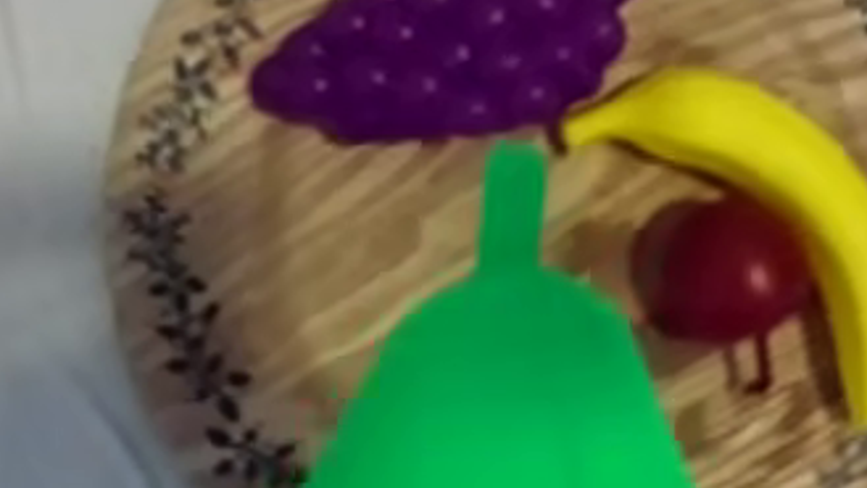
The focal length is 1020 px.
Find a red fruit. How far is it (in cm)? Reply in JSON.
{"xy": [718, 265], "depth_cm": 33.8}
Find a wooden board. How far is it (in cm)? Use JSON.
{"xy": [288, 233], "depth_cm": 35.3}
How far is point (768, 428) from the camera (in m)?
0.38
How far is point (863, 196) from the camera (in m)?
0.34
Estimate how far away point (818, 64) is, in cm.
37.1
